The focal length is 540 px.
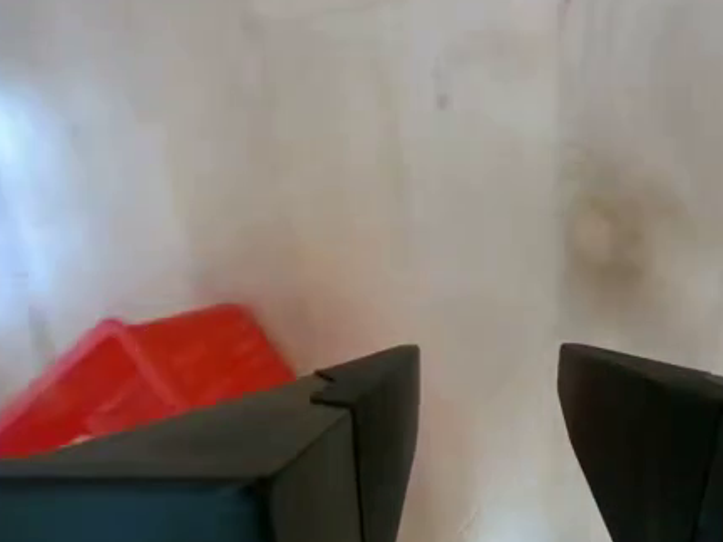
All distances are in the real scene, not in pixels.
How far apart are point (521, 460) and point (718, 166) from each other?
0.379 feet

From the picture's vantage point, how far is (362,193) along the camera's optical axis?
0.597 ft

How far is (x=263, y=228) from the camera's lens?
8.05 inches

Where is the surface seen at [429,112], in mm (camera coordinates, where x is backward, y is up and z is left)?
(-162, 47, -21)

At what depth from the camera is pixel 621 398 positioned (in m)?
0.08

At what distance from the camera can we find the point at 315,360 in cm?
21.2

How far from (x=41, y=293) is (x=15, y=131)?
0.07 meters

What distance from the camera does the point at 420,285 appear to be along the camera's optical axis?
0.602 ft

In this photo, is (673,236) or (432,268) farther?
(432,268)

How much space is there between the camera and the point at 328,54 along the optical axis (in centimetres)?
17.1

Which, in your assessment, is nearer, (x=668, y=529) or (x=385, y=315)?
(x=668, y=529)

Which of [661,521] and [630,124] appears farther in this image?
[630,124]

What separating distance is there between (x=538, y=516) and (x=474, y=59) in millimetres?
157

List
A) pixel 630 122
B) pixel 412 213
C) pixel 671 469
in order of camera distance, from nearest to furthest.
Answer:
1. pixel 671 469
2. pixel 630 122
3. pixel 412 213

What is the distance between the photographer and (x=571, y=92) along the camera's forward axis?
14.4 cm

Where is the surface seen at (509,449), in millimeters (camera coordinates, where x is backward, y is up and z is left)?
(-186, -63, -53)

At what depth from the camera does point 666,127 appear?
0.448ft

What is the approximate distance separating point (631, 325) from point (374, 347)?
0.09m

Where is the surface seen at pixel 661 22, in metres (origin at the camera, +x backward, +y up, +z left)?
(-0.131, 0.064, -0.077)

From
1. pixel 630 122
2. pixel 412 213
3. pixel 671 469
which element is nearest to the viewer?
pixel 671 469

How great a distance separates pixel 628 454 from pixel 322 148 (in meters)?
0.14

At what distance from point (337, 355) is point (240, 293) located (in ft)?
0.15

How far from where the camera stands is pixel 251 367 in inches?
7.83
